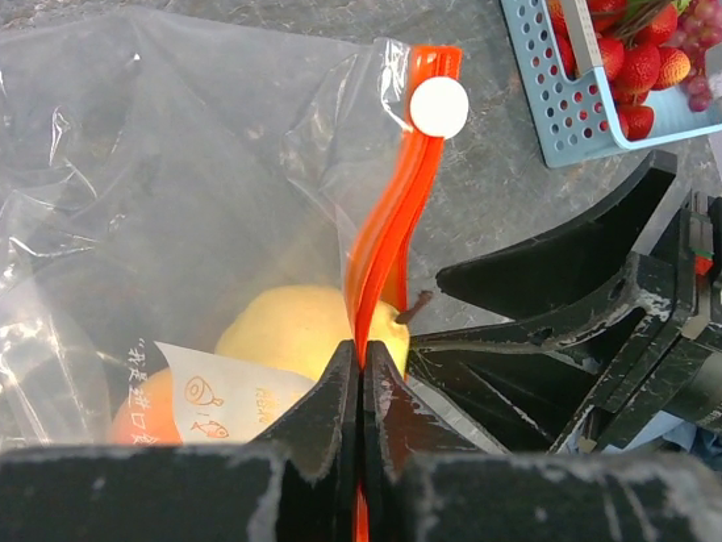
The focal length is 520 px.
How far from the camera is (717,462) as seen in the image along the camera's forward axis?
1.592ft

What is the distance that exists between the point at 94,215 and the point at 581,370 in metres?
0.268

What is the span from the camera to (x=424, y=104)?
12.1cm

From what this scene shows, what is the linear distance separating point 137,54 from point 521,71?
311 mm

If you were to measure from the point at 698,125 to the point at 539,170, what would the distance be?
25.0 centimetres

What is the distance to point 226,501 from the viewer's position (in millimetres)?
31

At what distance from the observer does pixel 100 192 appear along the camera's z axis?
29.8 cm

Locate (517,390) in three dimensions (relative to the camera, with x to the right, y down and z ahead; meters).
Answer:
(0.062, 0.047, 0.200)

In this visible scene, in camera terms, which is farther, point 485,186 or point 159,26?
point 485,186

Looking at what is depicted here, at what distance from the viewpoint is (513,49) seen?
45.6 centimetres

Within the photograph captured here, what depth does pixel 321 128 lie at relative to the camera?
364mm

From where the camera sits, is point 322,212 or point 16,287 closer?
point 16,287

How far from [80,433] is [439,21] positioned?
0.394 metres

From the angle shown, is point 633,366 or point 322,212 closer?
point 633,366

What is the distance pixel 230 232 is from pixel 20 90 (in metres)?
0.137

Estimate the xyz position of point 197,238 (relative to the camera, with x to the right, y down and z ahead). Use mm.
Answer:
(-101, -20, 319)

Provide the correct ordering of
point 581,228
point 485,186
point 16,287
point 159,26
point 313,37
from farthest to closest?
1. point 485,186
2. point 313,37
3. point 159,26
4. point 16,287
5. point 581,228

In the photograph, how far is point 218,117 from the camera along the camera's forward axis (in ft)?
1.099

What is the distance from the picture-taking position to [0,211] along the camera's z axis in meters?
0.277

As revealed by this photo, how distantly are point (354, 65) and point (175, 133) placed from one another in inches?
5.57

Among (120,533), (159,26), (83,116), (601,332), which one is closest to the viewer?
(120,533)

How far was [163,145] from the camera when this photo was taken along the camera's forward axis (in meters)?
0.317

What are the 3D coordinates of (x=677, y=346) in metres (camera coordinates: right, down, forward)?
(0.100, 0.024, 0.158)
